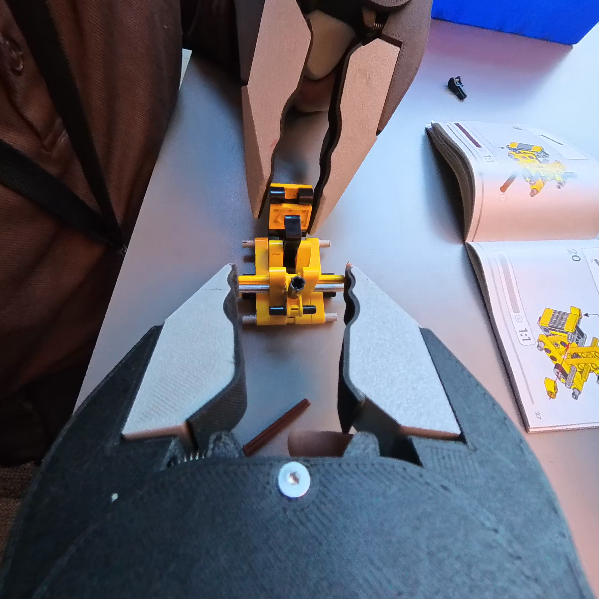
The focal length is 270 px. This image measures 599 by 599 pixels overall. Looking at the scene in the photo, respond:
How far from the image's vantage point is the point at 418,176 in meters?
0.214

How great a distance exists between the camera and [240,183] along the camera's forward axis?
0.647 feet

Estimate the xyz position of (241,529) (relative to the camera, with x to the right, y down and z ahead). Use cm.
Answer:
(-0.9, 3.7, 4.4)

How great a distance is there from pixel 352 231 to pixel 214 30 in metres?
0.201

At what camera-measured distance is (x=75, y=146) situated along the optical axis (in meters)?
0.139

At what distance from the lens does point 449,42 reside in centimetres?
28.1

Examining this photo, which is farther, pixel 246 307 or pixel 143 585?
pixel 246 307

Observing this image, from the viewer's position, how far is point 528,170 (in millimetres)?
190

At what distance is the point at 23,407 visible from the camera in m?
0.242

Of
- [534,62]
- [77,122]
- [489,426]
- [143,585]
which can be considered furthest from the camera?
[534,62]

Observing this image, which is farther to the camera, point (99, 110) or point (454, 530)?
point (99, 110)

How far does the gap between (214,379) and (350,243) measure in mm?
142

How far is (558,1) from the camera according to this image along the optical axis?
264 millimetres

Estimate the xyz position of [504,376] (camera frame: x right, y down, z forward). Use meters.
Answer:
(0.121, 0.045, 0.166)

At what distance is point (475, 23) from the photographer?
0.952 feet

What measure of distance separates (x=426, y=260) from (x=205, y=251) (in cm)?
14.9

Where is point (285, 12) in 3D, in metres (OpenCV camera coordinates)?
(-0.007, -0.134, 0.123)

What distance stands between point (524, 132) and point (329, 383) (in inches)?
9.94

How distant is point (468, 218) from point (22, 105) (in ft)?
0.845

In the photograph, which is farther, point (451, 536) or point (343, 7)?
point (343, 7)

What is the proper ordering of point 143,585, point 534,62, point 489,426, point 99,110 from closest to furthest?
point 143,585 → point 489,426 → point 99,110 → point 534,62

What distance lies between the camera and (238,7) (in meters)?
0.120

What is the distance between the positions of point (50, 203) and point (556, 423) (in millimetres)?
308
